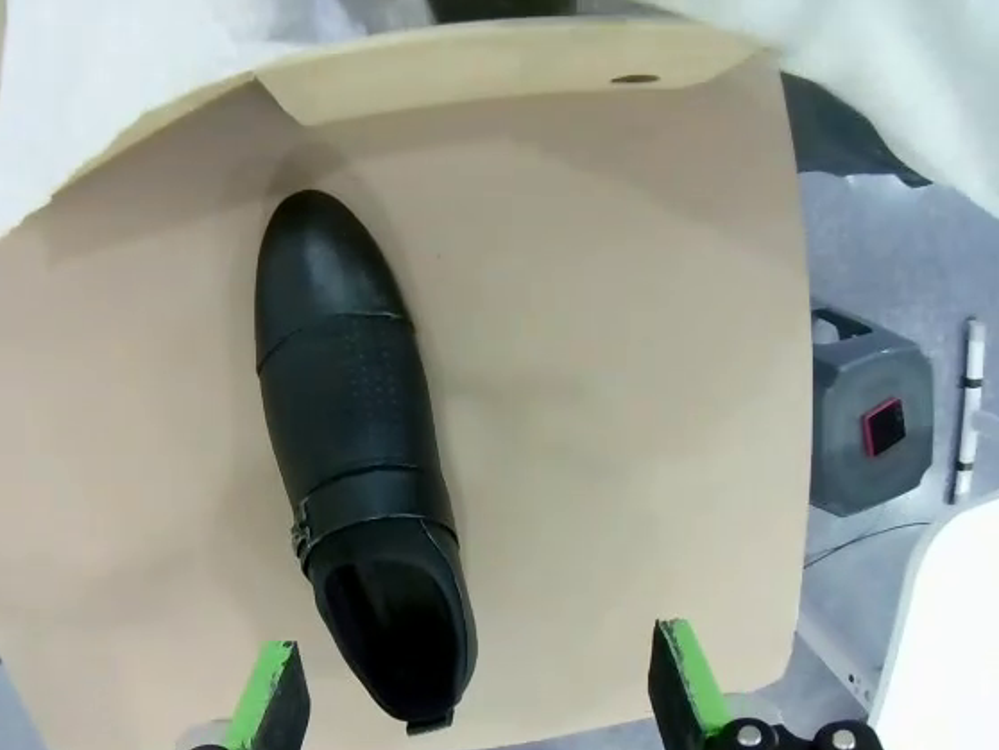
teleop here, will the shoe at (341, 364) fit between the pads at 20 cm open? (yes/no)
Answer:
yes
